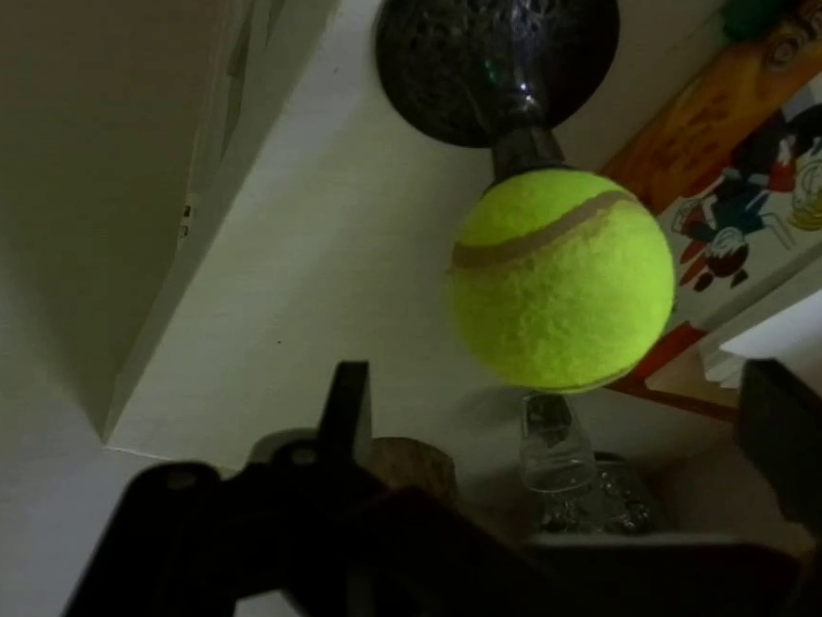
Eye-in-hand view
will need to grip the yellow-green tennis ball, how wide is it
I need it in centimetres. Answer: 5.9 cm
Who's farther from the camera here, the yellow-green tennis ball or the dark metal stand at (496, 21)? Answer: The dark metal stand
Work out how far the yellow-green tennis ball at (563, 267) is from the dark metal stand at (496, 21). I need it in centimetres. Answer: 11.6 cm
